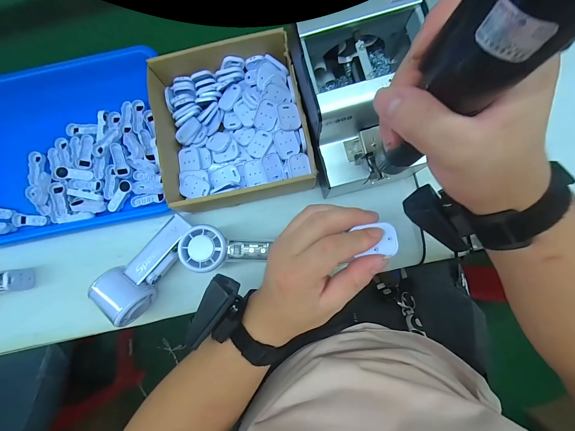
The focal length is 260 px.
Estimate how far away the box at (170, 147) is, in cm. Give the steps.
Opposite edges: (210, 43), (245, 203)
Actual span: about 22.1 cm
Span in the image = sqrt((245 - 210)^2 + (203 - 43)^2) = 164 px
Distance = focal length * actual span / span in the image = 260 * 22.1 / 164 = 35.0 cm
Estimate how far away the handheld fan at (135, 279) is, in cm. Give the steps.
Opposite edges: (96, 306), (191, 225)
Actual span: about 16.6 cm
Span in the image = sqrt((191 - 96)^2 + (306 - 225)^2) = 125 px
Distance = focal length * actual span / span in the image = 260 * 16.6 / 125 = 34.5 cm
